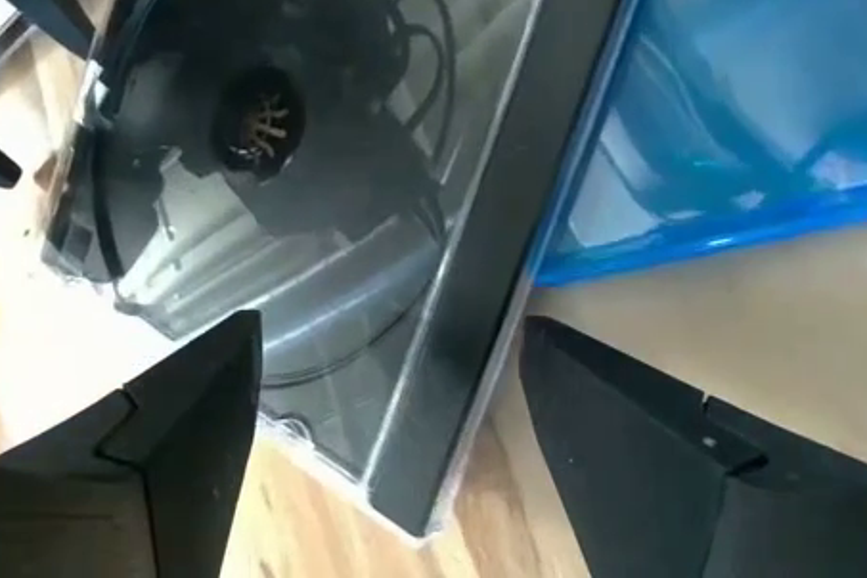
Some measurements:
**Question:** You're looking through the wrist camera. How would you move to aim straight at the blue case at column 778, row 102?
**Answer:** 5.9 cm to the right, 4.3 cm up

**Question:** What's the range from the camera to the blue case?
**Answer:** 9.8 cm

